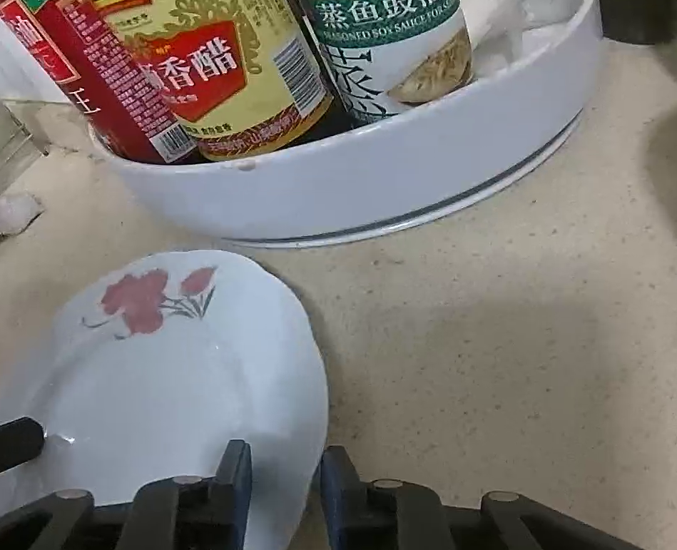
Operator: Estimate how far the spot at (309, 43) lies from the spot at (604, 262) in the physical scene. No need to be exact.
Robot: Approx. 14 cm.
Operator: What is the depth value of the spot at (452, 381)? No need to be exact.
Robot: Approx. 18 cm.
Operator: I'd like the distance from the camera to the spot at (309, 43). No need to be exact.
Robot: Approx. 19 cm.
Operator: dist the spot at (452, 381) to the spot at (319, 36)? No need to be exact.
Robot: Approx. 14 cm.
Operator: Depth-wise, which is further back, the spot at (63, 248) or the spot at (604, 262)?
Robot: The spot at (63, 248).
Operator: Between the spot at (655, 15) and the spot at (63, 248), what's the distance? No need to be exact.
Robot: Approx. 39 cm.
